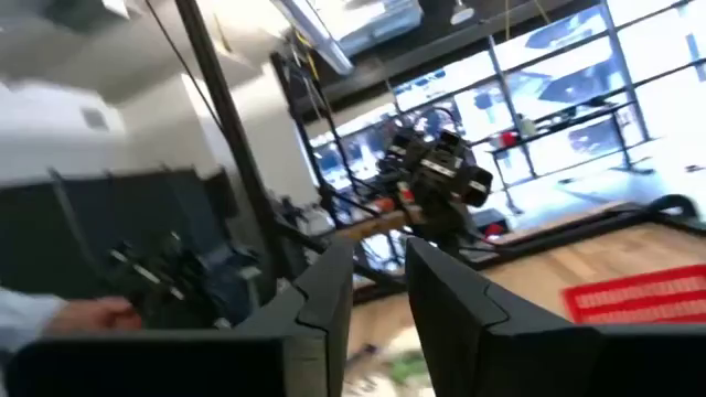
How far does pixel (619, 34) lie from the point of view of this shot? Use a full sentence.
The distance from the camera to pixel (619, 34) is 4.05 m.

How far does pixel (576, 84) lie from the point of view of this shot? Use a full sentence.
The distance from the camera to pixel (576, 84) is 4.21 m.

How far does pixel (384, 41) lie from the point of view of this shot? Use a full sentence.
The distance from the camera to pixel (384, 41) is 4.41 m.

How far does pixel (461, 76) lie from the point of view of this shot? Use a full sentence.
The distance from the camera to pixel (461, 76) is 4.43 m.

How far does pixel (520, 38) lie from the point of view of this shot? Use a full sentence.
The distance from the camera to pixel (520, 38) is 4.26 m.

How far does pixel (686, 40) lie from the point of view of this shot? Use a full sentence.
The distance from the camera to pixel (686, 40) is 3.95 m.

Work out how far pixel (576, 84) is from pixel (461, 76). Use a full sentence.
The Euclidean distance from pixel (576, 84) to pixel (461, 76) measures 1.32 m.

